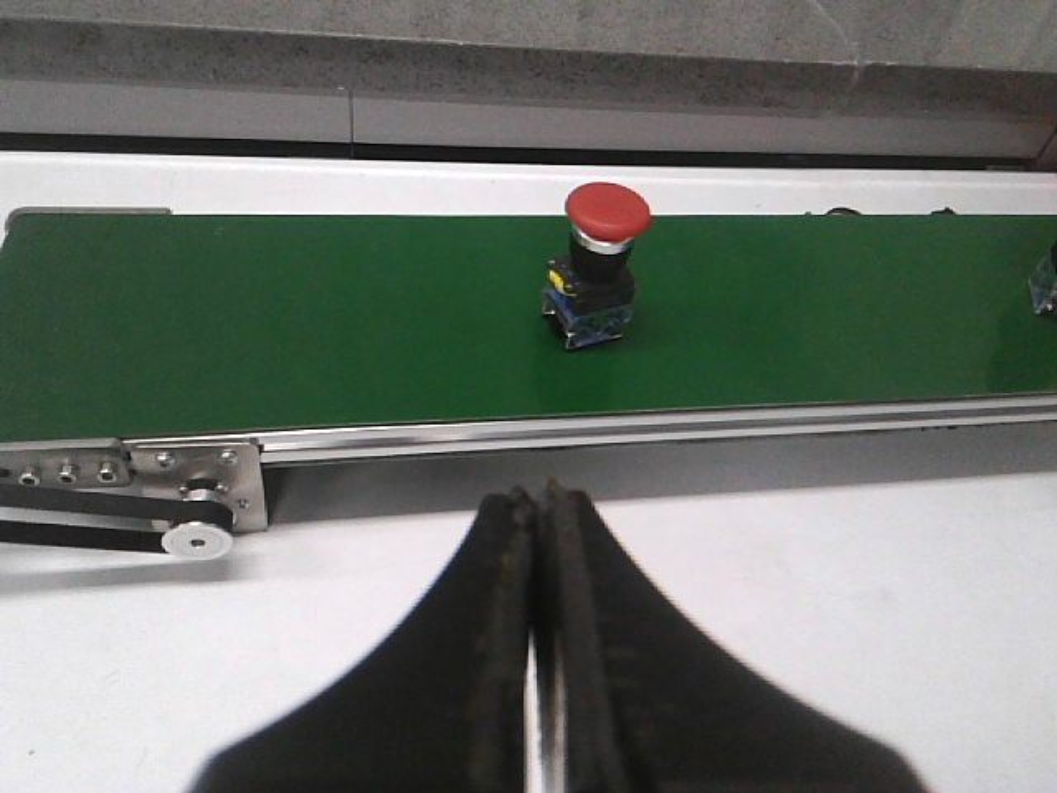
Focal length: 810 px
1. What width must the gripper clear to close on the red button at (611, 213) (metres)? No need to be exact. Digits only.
0.04
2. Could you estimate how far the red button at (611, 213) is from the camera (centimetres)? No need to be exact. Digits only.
35
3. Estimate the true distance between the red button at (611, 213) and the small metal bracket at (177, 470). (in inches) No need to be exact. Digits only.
8
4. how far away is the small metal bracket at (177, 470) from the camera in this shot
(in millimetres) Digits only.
343
